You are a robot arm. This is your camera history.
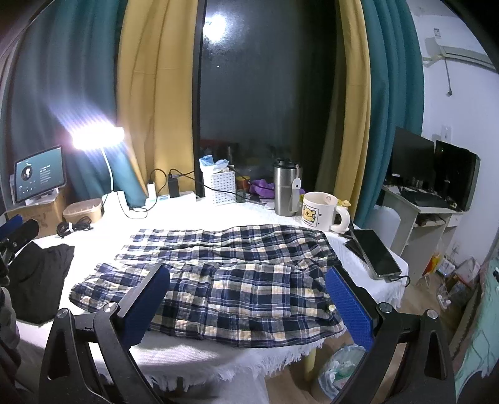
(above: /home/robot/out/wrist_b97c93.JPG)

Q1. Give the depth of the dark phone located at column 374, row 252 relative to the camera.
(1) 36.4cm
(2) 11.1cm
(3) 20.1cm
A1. (1) 36.4cm

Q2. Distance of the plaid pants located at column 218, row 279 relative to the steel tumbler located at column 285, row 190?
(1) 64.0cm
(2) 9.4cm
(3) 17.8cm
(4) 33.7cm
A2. (4) 33.7cm

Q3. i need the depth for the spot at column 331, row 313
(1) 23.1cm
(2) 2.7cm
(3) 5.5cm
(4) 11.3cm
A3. (1) 23.1cm

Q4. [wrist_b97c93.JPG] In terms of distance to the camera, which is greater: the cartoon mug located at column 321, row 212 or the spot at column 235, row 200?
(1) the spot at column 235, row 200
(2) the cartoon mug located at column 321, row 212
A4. (1) the spot at column 235, row 200

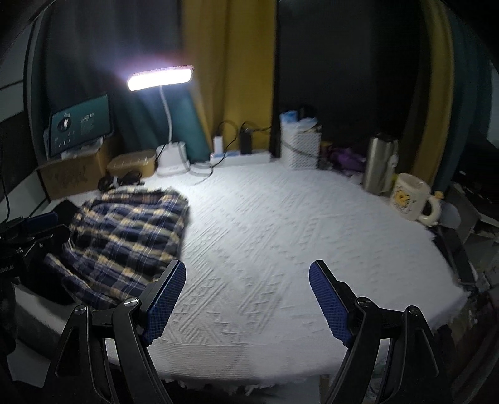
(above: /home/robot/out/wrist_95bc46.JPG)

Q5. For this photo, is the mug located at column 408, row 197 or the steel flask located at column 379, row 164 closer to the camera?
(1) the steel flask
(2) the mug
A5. (2) the mug

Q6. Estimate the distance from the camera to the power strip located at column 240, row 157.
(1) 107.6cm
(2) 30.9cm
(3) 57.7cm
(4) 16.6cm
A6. (3) 57.7cm

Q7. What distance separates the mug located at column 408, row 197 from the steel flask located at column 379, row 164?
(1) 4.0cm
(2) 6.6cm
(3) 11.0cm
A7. (3) 11.0cm

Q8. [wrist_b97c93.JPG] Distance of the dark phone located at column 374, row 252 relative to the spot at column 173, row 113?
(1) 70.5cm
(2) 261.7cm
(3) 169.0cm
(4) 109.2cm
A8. (1) 70.5cm

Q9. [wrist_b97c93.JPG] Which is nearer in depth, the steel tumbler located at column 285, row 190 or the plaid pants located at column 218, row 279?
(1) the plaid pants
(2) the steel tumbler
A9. (1) the plaid pants

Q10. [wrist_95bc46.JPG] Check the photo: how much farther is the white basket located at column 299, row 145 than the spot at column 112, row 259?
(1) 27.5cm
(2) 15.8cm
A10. (1) 27.5cm

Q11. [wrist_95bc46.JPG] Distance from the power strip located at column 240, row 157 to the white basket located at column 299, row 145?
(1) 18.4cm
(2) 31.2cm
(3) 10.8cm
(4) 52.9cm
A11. (1) 18.4cm

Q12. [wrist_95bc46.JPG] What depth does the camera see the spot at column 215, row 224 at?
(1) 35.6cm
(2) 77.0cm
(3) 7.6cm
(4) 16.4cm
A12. (1) 35.6cm

